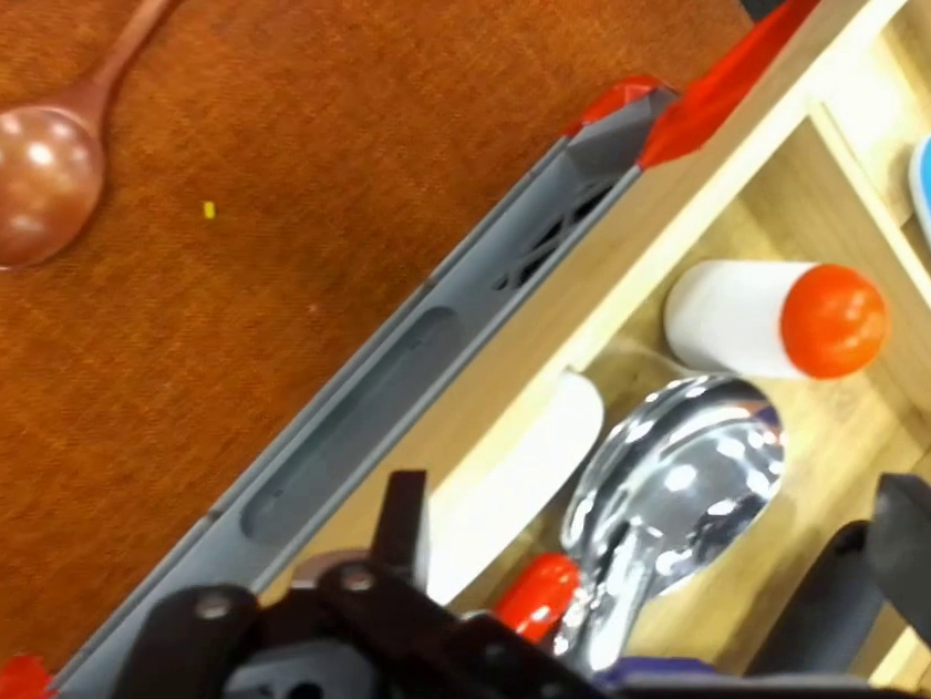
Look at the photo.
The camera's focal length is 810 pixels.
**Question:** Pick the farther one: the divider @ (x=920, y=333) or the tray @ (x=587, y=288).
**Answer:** divider

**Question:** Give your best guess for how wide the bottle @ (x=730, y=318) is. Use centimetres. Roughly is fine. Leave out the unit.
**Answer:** 3

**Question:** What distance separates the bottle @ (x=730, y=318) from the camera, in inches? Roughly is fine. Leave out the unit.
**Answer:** 9

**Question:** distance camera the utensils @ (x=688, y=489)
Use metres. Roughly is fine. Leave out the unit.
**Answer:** 0.23

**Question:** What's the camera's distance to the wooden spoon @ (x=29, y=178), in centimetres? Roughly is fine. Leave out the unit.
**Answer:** 27

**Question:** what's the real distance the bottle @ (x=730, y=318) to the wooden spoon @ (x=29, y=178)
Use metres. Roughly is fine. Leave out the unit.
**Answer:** 0.23

